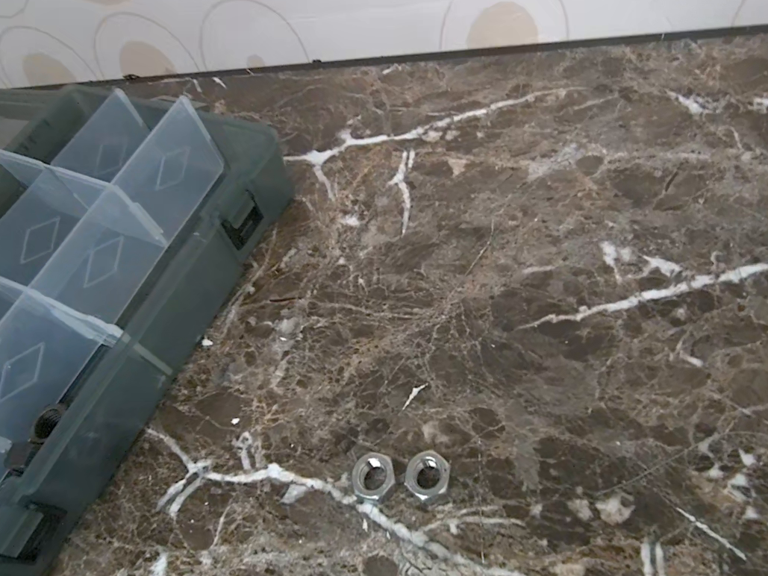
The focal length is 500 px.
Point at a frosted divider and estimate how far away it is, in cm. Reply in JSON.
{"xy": [111, 134], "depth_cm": 34.8}
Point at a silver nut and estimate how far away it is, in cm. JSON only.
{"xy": [429, 489], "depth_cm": 24.0}
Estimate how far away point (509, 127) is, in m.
0.35
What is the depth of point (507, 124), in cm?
35.0
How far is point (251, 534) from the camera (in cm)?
25.2
